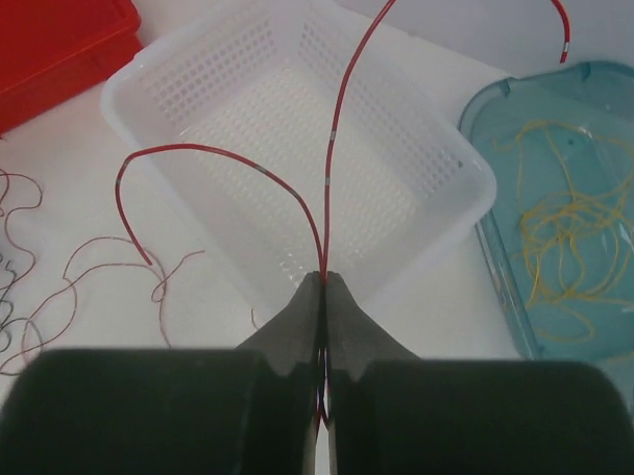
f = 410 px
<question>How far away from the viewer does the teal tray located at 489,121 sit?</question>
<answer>0.482m</answer>
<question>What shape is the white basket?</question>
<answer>It is a rectangle with rounded corners.</answer>
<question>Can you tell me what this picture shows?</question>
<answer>A dark gripper is holding a thin red cord above a pale surface with an empty white basket, a teal tray of yellow cords, a red container and some loose cords.</answer>
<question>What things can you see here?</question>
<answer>Gripper, red and dark cords, white basket, teal tray, yellow cords, red container</answer>
